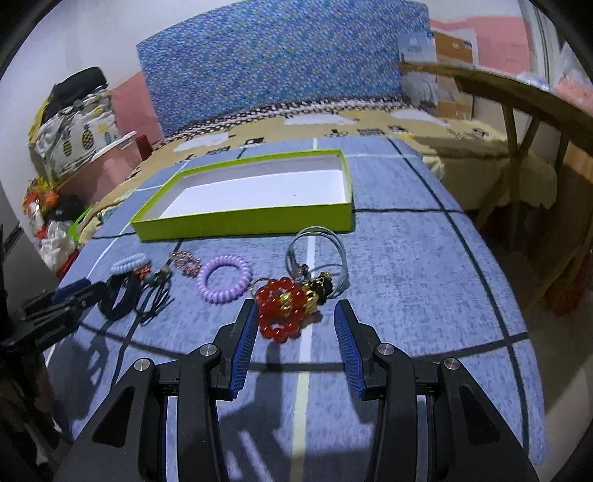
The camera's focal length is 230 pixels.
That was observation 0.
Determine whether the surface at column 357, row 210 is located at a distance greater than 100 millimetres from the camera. Yes.
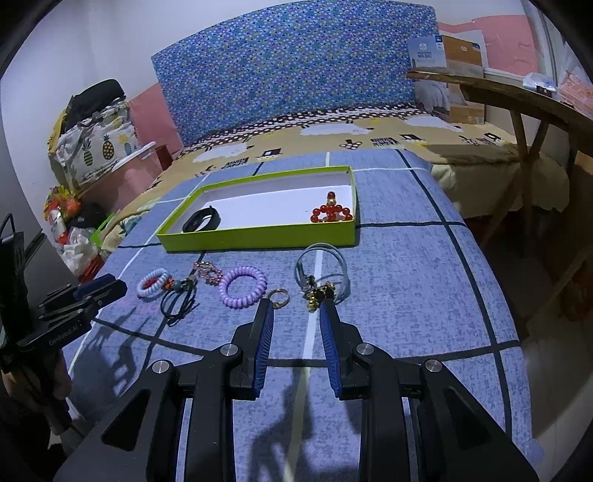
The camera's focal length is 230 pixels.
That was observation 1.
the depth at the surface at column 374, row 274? 207 millimetres.
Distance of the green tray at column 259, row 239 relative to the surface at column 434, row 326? 201 millimetres.
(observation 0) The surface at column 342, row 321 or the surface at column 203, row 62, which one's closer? The surface at column 342, row 321.
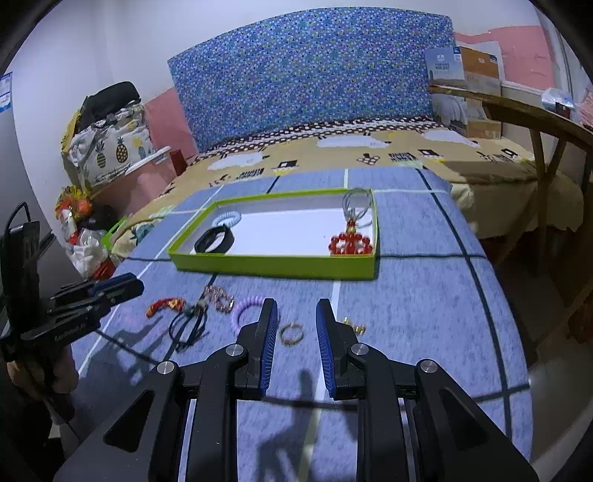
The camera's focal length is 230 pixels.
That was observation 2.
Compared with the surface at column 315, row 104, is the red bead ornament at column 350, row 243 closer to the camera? Yes.
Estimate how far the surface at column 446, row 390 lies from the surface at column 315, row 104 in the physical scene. 1518 millimetres.
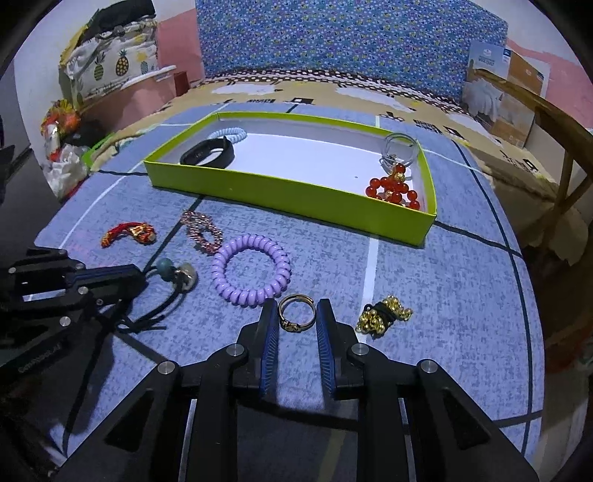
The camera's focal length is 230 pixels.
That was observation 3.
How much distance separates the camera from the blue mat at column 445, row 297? 131 millimetres.
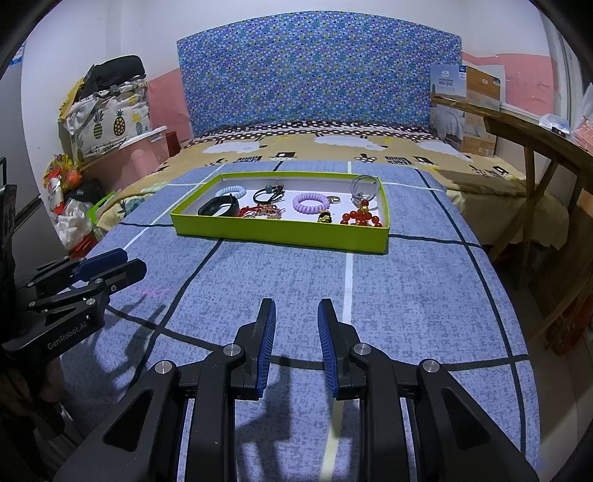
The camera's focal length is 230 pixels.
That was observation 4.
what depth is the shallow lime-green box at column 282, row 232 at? 248 millimetres.
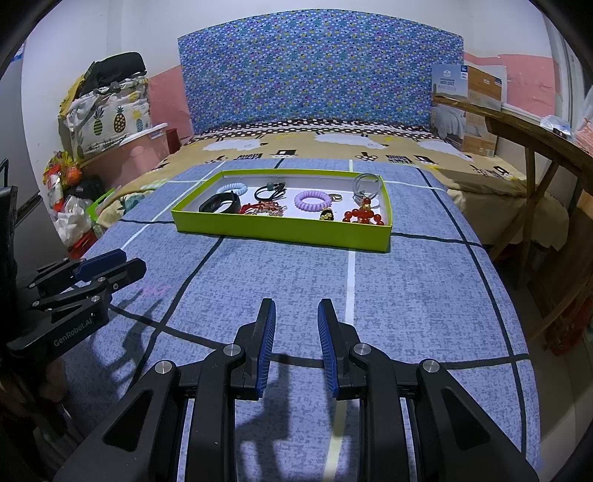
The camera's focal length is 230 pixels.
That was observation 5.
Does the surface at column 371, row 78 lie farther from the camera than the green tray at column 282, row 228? Yes.
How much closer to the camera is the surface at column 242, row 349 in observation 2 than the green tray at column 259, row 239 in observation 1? 183 millimetres.
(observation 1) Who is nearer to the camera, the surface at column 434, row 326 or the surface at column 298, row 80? The surface at column 434, row 326.
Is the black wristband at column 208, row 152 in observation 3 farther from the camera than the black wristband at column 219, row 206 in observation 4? No.
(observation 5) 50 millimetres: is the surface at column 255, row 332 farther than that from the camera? Yes.
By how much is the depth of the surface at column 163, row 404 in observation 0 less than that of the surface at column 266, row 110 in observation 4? 1235 millimetres.
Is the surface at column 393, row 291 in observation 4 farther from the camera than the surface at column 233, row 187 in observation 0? No.
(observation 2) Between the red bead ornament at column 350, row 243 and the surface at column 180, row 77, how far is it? 1719 millimetres.
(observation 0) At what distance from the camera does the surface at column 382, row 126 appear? 741 millimetres.
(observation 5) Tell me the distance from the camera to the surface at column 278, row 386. 133 millimetres.
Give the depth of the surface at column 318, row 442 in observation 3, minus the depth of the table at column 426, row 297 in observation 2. -110 millimetres.
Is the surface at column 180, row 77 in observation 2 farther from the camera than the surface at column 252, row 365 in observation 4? Yes.
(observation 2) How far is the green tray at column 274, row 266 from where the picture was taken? 247 millimetres.
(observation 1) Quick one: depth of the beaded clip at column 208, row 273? 257 millimetres.
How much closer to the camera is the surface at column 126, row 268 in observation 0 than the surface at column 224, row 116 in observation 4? 1134 millimetres.
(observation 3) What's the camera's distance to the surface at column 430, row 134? 325 millimetres.
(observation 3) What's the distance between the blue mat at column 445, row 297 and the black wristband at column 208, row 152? 282 millimetres.
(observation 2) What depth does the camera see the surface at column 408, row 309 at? 187 millimetres.
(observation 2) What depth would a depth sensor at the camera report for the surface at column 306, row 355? 177 millimetres.
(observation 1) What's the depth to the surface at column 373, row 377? 62 millimetres.
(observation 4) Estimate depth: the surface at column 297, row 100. 1238 millimetres.
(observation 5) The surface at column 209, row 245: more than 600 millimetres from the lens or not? No.
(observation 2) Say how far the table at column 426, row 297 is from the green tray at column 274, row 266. 162 millimetres.
